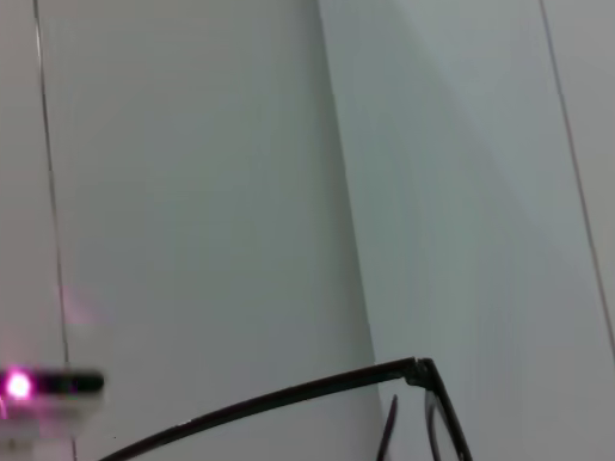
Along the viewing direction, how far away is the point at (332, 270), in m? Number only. 0.900
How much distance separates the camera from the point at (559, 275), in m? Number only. 0.612
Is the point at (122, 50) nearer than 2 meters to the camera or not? yes
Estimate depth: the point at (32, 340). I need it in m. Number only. 0.737
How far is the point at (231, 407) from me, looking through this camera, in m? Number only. 0.805
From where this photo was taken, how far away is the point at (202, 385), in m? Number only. 0.813
